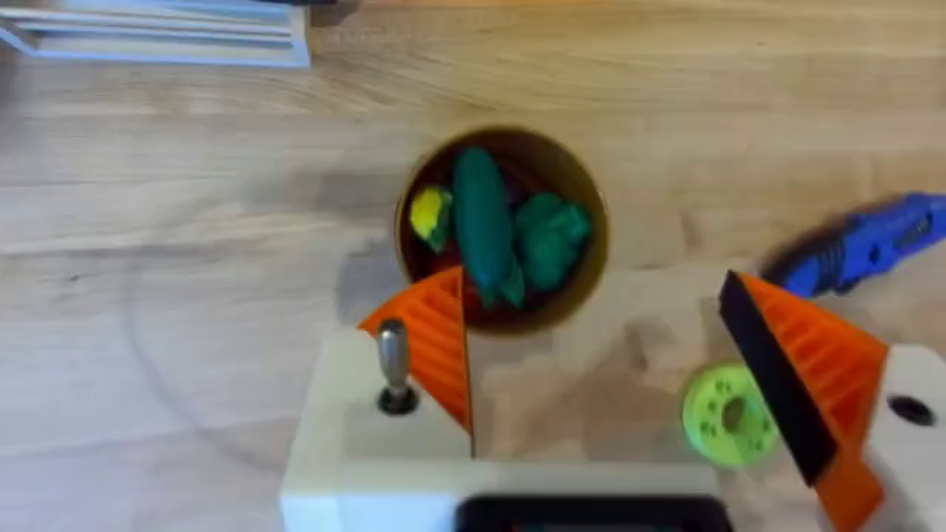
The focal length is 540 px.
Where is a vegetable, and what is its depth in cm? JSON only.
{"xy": [481, 222], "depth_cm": 32.6}
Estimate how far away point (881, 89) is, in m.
0.507
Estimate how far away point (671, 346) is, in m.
0.467
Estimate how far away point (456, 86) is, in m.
0.423
